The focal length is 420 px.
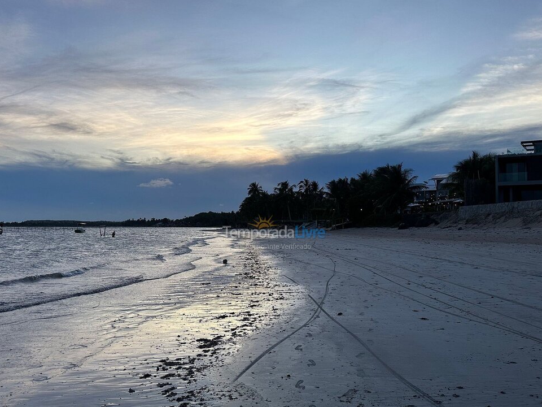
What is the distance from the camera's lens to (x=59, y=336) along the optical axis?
7.07m

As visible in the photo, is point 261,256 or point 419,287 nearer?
point 419,287

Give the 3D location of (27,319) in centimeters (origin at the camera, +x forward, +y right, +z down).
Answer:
(848, -482, 230)

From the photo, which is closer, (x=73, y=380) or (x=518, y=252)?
(x=73, y=380)

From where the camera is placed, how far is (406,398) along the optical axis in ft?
12.6

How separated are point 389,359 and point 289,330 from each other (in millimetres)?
1977

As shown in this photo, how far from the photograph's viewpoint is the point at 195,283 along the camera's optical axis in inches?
538

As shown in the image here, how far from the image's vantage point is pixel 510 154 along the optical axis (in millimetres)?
40102

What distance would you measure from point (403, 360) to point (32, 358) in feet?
16.0

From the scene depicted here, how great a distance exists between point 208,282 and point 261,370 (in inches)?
358

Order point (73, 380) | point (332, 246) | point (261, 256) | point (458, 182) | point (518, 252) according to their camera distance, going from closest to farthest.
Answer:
point (73, 380)
point (518, 252)
point (261, 256)
point (332, 246)
point (458, 182)

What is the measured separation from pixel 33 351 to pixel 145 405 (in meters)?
3.15

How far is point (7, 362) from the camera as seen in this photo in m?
5.63

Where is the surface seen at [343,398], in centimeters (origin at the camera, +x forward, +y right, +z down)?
(389, 67, 179)

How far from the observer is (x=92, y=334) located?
7.10m

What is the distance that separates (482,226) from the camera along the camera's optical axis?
3446 cm

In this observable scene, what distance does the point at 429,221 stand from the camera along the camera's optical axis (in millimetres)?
44006

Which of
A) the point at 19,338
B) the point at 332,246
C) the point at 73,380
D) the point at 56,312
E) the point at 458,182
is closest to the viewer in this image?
the point at 73,380

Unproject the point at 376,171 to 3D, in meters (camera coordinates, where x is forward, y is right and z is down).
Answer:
(59.19, 14.83, -4.44)

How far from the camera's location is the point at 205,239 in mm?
56415

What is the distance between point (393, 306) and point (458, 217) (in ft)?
118

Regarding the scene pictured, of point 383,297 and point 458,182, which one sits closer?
point 383,297

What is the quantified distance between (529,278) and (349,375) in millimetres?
8195
